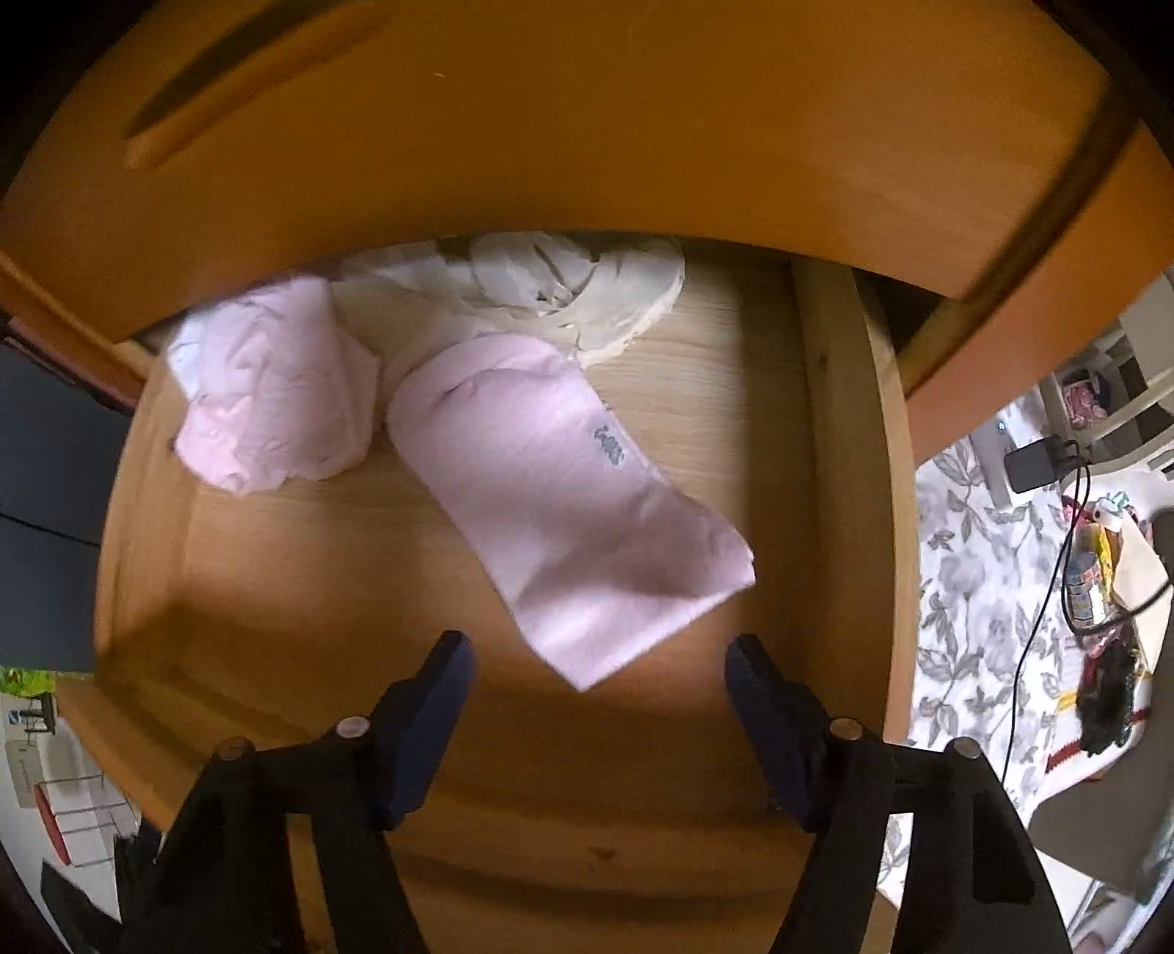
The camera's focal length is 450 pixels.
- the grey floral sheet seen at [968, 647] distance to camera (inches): 12.0
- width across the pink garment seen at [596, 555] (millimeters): 75
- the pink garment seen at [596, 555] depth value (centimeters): 16.1
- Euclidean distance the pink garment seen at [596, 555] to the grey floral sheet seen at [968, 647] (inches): 15.7
